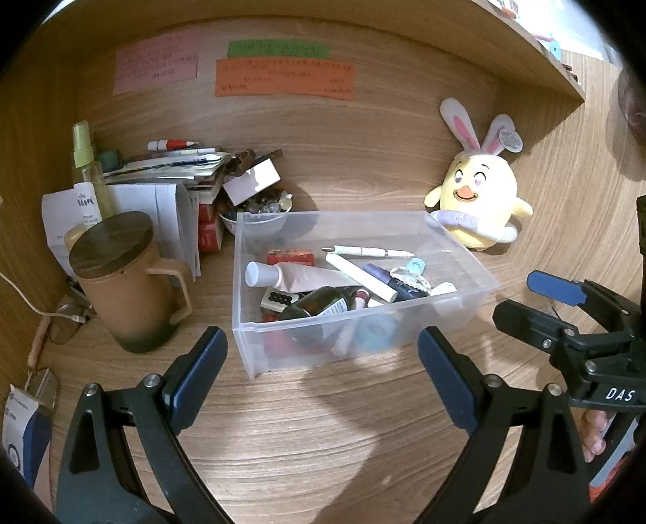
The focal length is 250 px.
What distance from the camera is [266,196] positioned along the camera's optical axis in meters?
0.346

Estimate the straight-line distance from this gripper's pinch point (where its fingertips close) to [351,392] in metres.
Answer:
0.107

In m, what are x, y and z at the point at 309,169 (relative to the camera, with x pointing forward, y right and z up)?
(0.387, -0.022, 0.150)

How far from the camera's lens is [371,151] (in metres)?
0.391

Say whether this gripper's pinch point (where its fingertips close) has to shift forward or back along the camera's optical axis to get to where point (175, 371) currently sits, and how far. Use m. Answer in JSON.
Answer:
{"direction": "back", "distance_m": 0.058}

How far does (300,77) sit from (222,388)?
1.319ft

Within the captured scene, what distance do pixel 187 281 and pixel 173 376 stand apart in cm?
12.7

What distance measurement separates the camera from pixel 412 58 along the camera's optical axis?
0.291m

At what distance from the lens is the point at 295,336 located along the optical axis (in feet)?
0.560

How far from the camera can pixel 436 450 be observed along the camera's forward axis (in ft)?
0.480

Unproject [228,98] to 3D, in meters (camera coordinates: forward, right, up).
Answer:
(0.287, -0.137, 0.238)

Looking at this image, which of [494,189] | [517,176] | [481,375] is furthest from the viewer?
[517,176]

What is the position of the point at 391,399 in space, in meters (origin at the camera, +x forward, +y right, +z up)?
(0.190, 0.061, -0.123)

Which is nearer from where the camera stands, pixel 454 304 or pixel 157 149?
pixel 454 304

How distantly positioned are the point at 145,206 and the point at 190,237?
72 mm

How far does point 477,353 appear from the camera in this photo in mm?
229

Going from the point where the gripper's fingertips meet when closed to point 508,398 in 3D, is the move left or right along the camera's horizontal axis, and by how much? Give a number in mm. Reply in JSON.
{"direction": "right", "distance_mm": 59}

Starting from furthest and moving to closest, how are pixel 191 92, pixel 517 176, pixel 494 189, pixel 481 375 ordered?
pixel 517 176 > pixel 494 189 > pixel 191 92 > pixel 481 375

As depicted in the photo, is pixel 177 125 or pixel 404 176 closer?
pixel 177 125

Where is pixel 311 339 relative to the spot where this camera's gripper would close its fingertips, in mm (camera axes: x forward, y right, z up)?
(49, -8, -25)

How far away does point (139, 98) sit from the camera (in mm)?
236

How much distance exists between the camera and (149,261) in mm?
167

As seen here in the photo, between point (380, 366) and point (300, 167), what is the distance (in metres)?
0.316

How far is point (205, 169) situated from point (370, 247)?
23.9cm

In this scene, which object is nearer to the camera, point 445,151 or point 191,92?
point 191,92

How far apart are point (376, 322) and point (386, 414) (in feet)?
0.280

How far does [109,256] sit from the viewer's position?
134 mm
